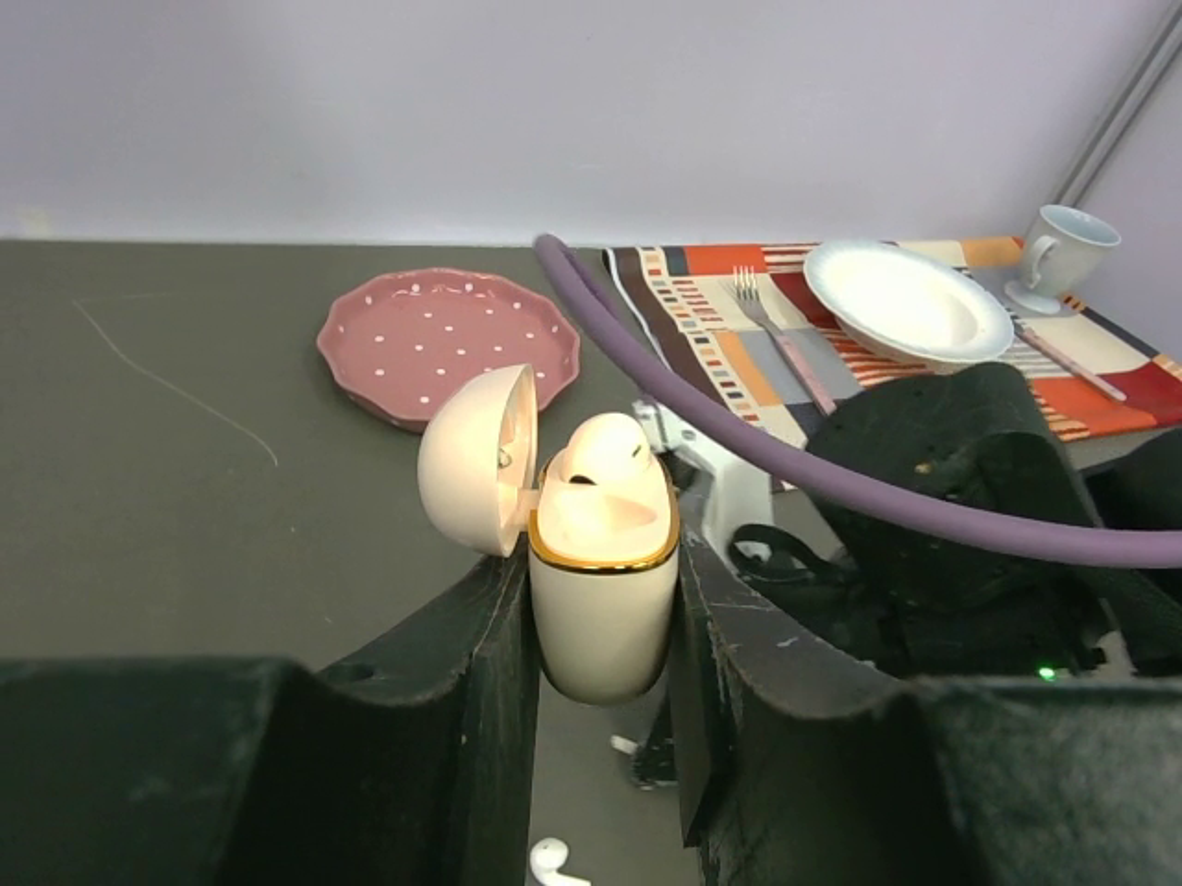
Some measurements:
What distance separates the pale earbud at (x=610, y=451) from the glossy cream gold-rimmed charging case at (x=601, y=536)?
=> 0.021 metres
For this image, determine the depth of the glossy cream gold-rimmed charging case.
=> 0.107 metres
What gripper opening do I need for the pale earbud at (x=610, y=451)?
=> 0.014 metres
